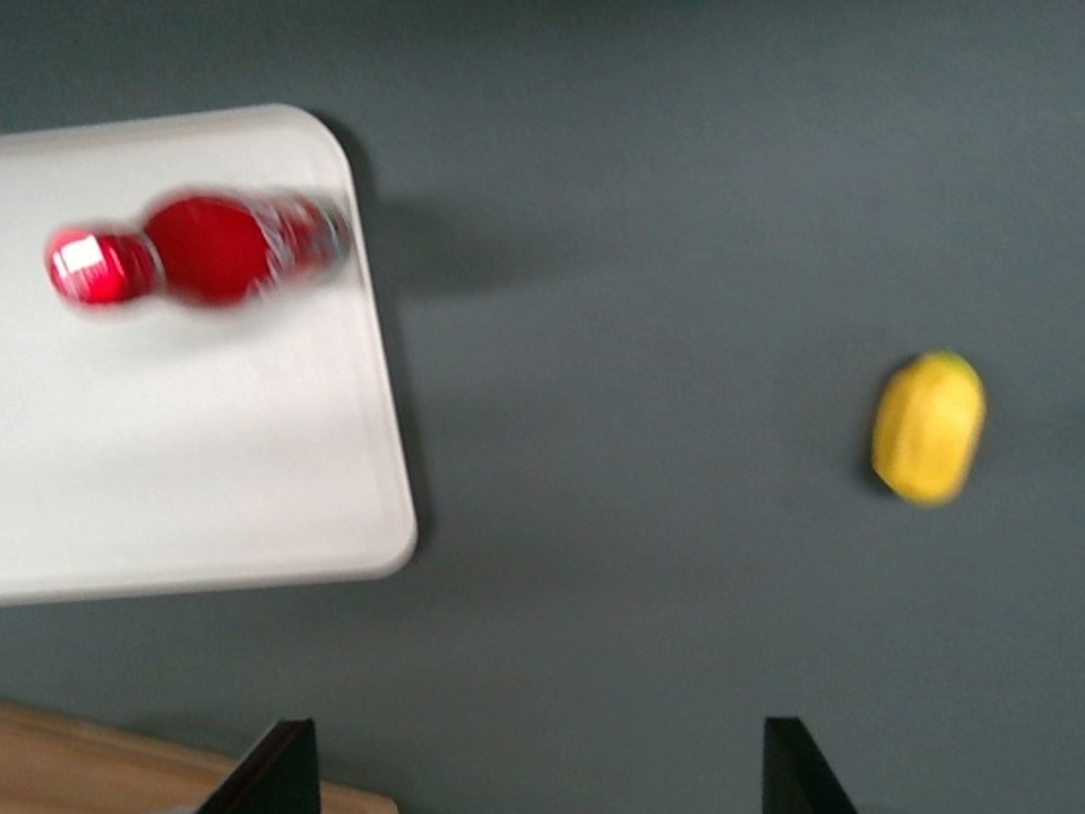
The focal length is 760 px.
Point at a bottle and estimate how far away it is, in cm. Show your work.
Position in the image: (213, 250)
Edge pixels: (197, 191), (197, 303)
Size in pixels = 303 - 191 = 112 px
Actual size ≈ 4.4 cm
Distance from the camera = focal length · actual size / size in pixels = 760 · 4.4 / 112 = 29.9 cm
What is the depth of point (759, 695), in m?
0.506
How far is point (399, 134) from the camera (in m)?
0.396
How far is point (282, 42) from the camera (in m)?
0.383
